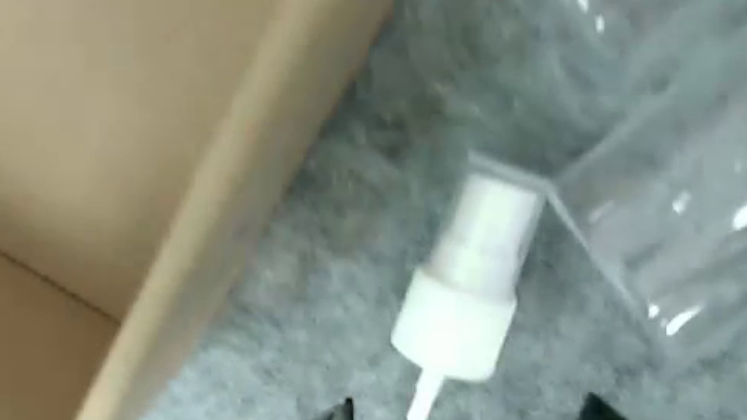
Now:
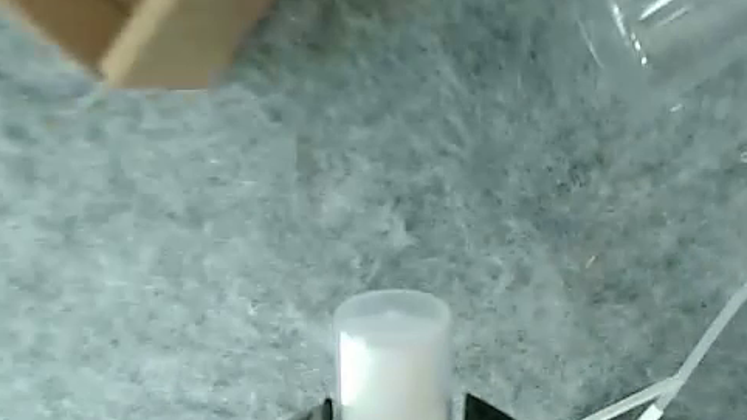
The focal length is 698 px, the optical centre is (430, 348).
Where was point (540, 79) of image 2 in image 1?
[563, 293]
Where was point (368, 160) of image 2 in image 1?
[378, 405]
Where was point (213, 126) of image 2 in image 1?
[200, 393]
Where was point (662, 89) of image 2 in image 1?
[712, 281]
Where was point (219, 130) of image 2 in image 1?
[208, 396]
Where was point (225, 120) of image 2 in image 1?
[212, 385]
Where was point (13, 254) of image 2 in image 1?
out of view
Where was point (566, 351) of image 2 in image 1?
out of view
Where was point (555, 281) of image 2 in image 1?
out of view
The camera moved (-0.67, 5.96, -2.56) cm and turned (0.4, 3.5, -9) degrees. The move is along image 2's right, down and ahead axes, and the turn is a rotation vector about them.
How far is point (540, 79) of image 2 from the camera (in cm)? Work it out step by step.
Match in image 1: (563, 293)
Lens distortion: small
With the camera's turn undone = (563, 293) rotated by (-0.4, -3.5, 9) degrees = (526, 316)
Disparity in y = 316 - 79 = 237 px
Pixels from centre = 316 - 348 = -32 px
Depth = (focal length * move down - pixels from centre * move ahead) / disparity = (698 * 5.96 - (-32) * (-2.56)) / 237 = (4160.08 - 81.92) / 237 = 4078.16 / 237 = 17.2 cm
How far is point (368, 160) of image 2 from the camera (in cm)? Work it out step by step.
Match in image 1: (378, 405)
Lens distortion: small
With the camera's turn undone = (378, 405) rotated by (-0.4, -3.5, 9) degrees = (326, 398)
Disparity in y = 398 - 160 = 238 px
Pixels from centre = 398 - 348 = 50 px
Depth = (focal length * move down - pixels from centre * move ahead) / disparity = (698 * 5.96 - 50 * (-2.56)) / 238 = (4160.08 - (-128)) / 238 = 4288.08 / 238 = 18.0 cm
